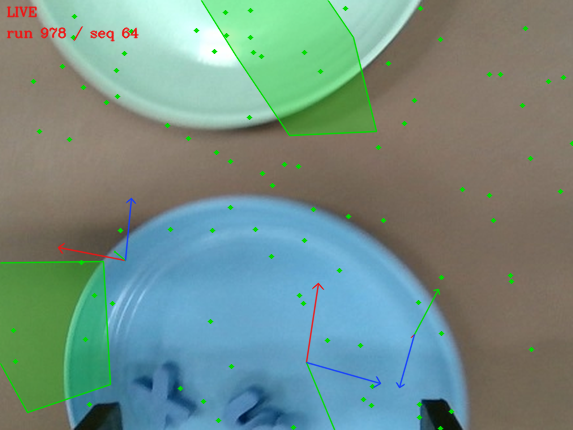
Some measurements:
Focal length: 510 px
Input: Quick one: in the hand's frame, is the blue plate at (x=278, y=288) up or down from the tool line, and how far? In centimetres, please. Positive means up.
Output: 1.7
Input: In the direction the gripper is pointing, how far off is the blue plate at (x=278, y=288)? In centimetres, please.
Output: 9.2
